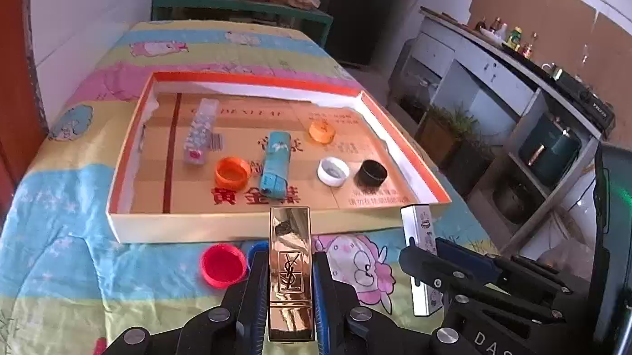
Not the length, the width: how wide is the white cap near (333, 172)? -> The white cap near (333, 172): about 1.2 inches.
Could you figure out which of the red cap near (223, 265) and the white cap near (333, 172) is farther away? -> Looks like the white cap.
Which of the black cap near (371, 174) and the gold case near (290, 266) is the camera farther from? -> I'd go with the black cap.
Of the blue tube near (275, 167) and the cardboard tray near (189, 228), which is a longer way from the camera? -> The more distant is the blue tube.
